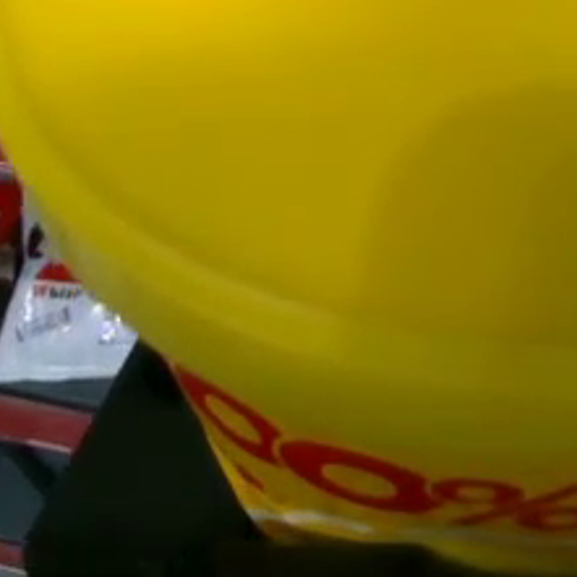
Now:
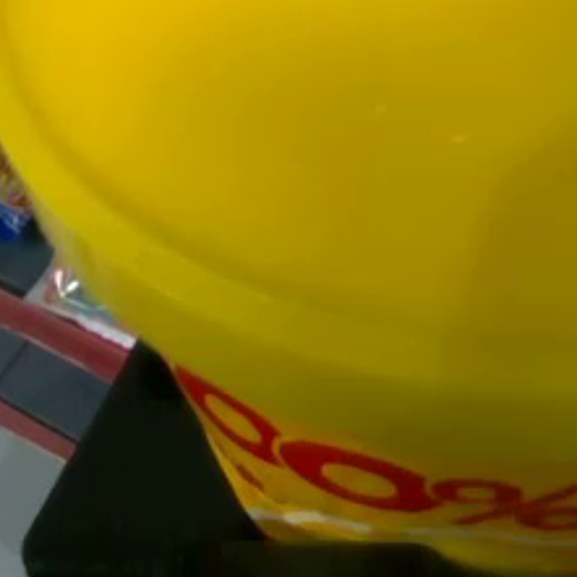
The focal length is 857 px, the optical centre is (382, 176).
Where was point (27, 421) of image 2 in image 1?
out of view
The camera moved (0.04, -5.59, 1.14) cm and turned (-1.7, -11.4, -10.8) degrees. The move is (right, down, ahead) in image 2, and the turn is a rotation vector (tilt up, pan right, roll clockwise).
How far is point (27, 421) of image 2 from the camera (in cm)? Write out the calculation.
Same point in image 1: out of view, so can't triangulate
Estimated depth ≈ 112.8 cm
